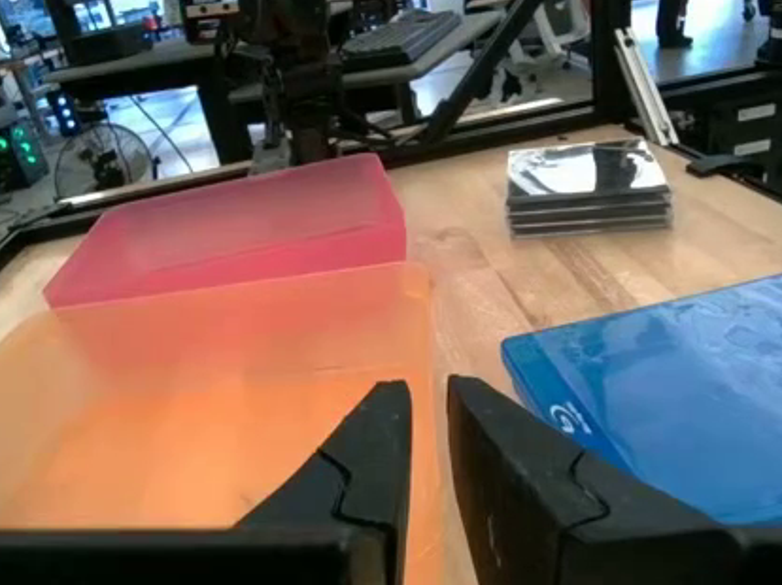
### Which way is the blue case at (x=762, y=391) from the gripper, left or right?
Right

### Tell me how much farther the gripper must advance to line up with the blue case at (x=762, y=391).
4.9 in

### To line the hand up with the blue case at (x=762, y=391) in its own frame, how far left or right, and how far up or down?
Right by 6.0 in, then down by 2.8 in

